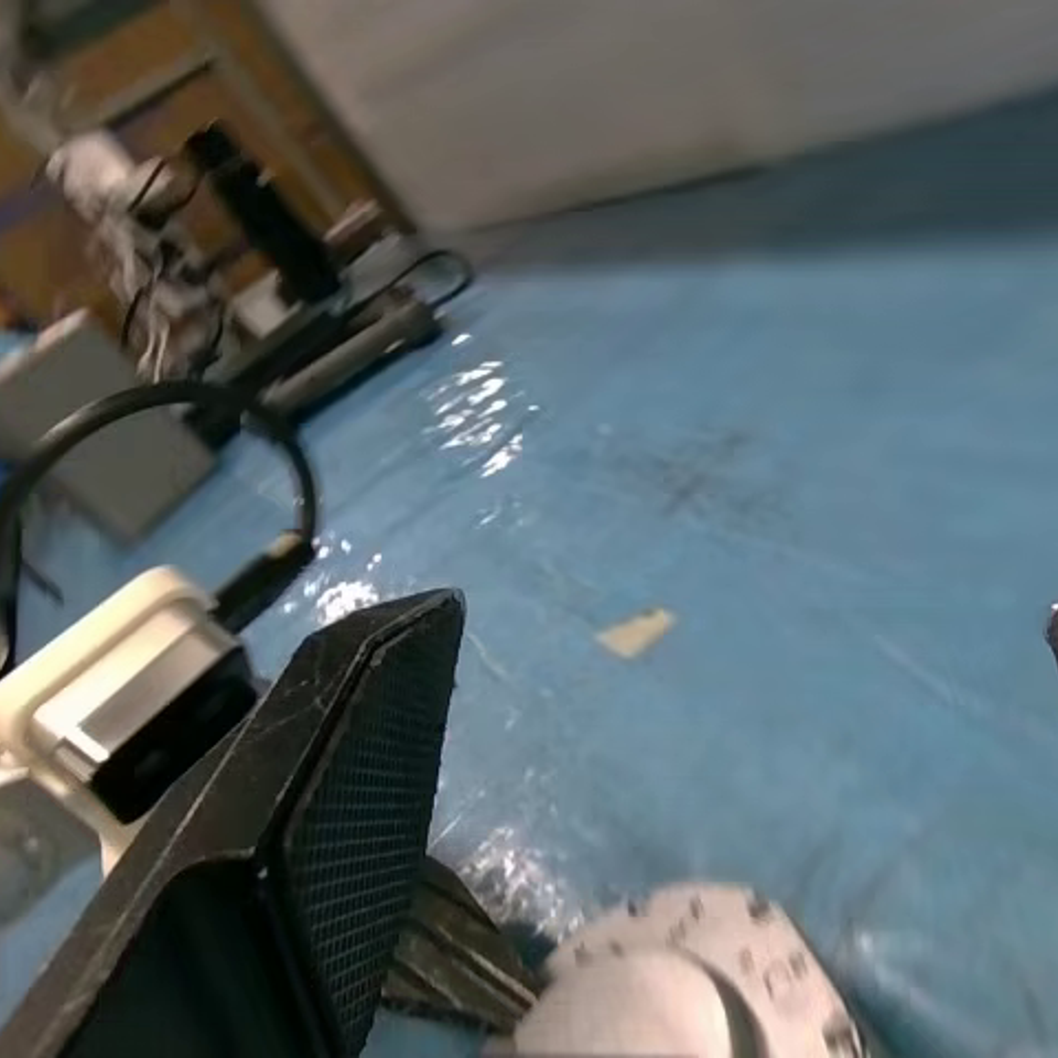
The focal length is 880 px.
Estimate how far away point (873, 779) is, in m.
0.24
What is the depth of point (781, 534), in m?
0.34
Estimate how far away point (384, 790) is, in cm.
7.8
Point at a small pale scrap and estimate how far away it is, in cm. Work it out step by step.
Pixel: (638, 631)
Endpoints: (608, 649), (675, 615)
Size in the image = √((675 − 608)² + (649 − 615)²) = 75 px
True size ≈ 3.0 cm
Distance from the camera = focal length × true size ÷ size in the image = 880 × 3.0 ÷ 75 = 35.2 cm
